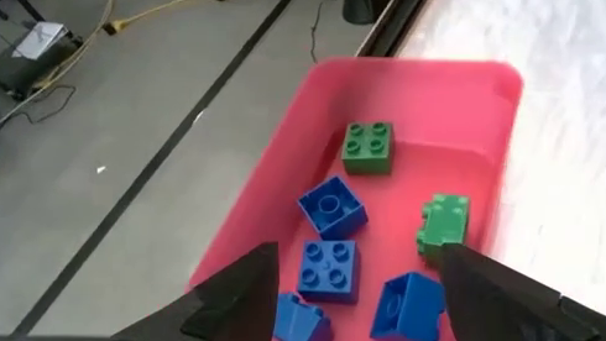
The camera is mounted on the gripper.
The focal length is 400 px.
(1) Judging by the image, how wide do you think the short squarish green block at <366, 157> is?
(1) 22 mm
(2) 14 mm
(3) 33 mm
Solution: 3
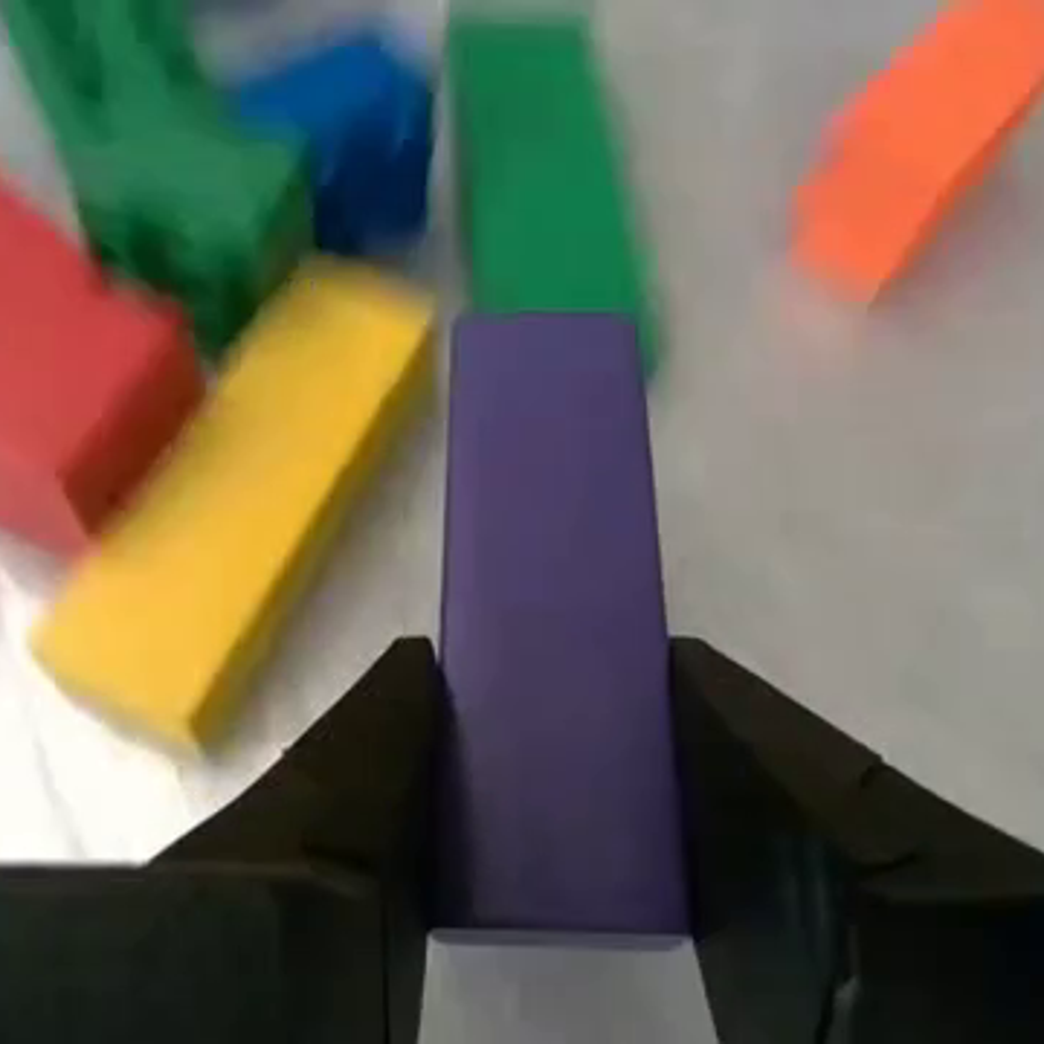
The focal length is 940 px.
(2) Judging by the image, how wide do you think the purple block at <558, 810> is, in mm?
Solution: 22 mm
